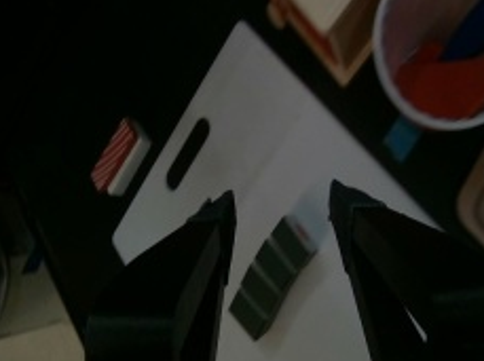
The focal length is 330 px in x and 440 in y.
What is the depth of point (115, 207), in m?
0.418
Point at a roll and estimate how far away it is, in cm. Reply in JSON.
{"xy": [275, 279], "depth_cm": 30.6}
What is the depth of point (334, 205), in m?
0.139
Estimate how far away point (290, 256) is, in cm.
30.4
